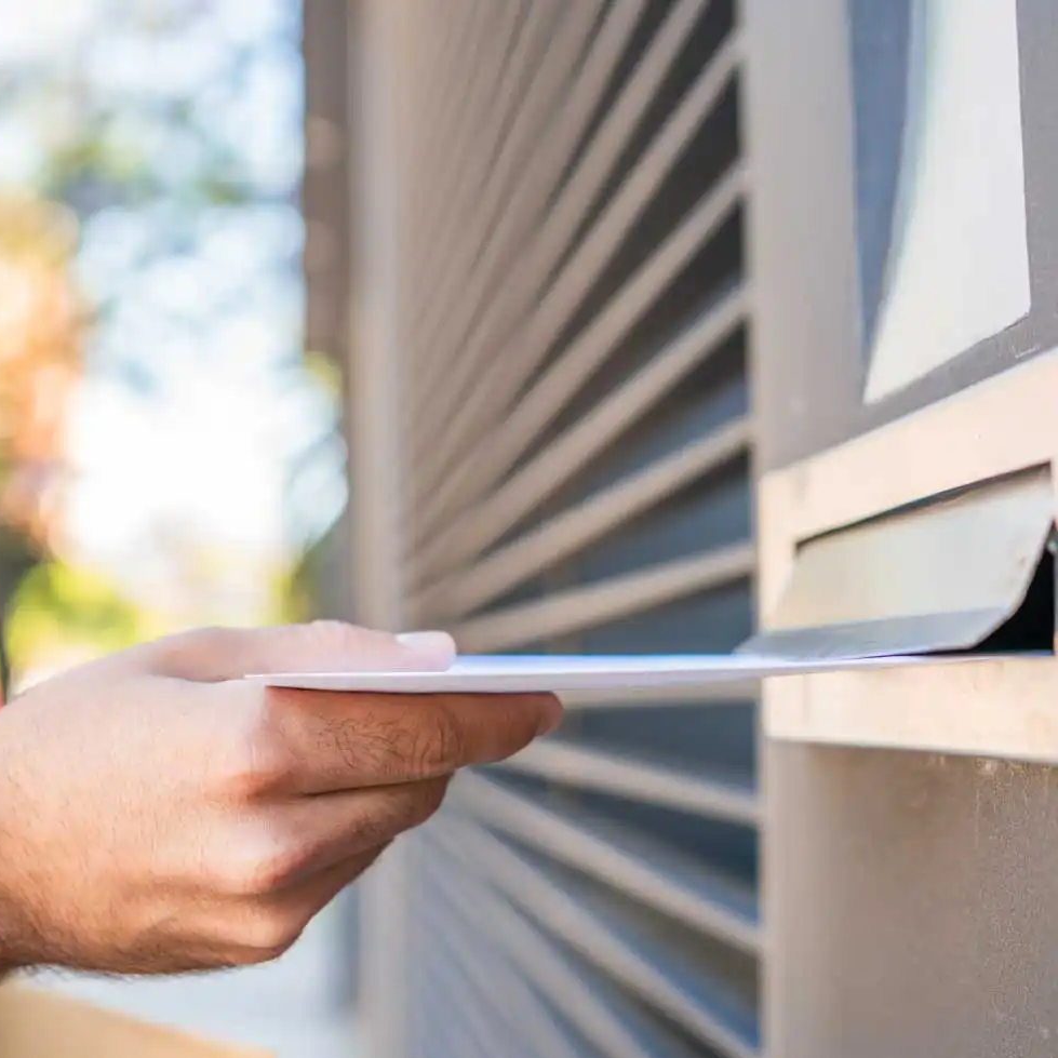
[request] Estimate the distance from the camera to the white envelope @ (590, 674). (in centimeters)
[reply] 59.7
